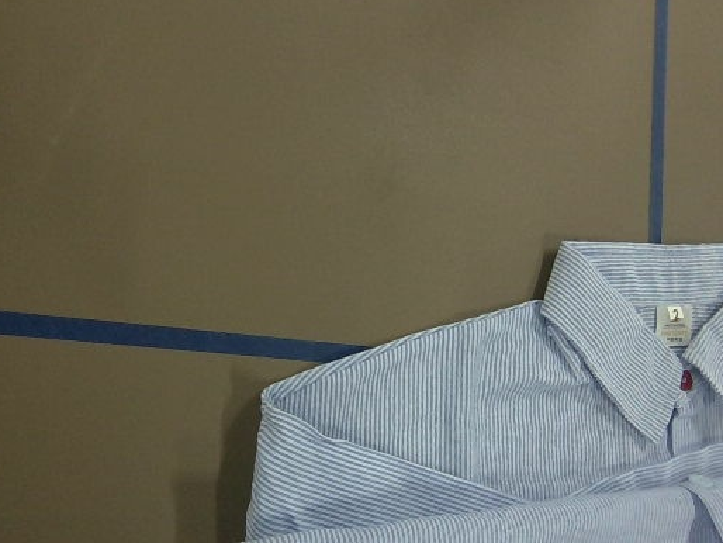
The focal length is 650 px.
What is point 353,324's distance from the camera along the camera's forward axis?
32.2 cm

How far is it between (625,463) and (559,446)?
0.147 feet

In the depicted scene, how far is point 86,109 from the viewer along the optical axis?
11.36 inches

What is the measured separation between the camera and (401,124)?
13.48 inches

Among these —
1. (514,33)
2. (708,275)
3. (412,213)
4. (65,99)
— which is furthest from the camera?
(708,275)

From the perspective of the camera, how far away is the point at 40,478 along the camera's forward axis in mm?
266

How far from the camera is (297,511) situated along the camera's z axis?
0.30m

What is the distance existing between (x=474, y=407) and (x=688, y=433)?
0.480ft

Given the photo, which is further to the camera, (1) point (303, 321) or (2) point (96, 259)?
(1) point (303, 321)

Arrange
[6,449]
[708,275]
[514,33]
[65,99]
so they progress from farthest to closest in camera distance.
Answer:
[708,275] > [514,33] > [65,99] > [6,449]

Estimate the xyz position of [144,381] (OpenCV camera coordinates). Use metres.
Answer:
(-0.096, 0.049, 0.285)

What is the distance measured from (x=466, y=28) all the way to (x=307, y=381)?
20.8 cm

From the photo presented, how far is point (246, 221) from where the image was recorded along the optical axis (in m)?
0.31

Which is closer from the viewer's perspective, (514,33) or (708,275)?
(514,33)

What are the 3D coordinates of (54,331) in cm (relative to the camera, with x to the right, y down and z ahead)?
(-13.1, 2.5, 27.4)

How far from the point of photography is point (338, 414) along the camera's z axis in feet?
1.02

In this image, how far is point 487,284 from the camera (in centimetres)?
35.1

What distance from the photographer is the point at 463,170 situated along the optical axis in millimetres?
351

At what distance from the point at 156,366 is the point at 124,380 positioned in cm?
1.5

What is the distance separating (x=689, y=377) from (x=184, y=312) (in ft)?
0.97

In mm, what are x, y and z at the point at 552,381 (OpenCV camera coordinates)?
(102, 59, 350)

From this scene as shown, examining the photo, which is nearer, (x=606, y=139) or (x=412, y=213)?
(x=412, y=213)

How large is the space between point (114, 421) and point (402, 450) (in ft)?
0.45
